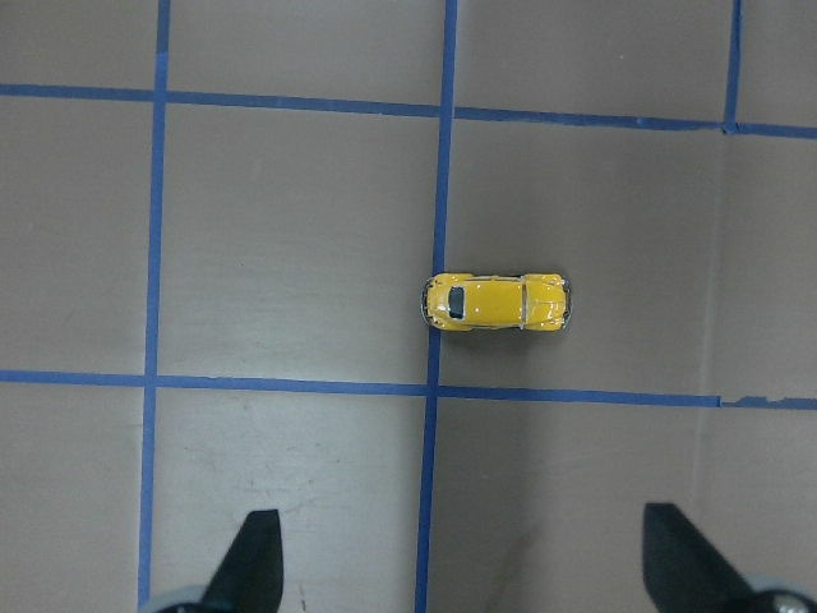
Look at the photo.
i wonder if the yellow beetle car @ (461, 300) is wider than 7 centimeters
No.
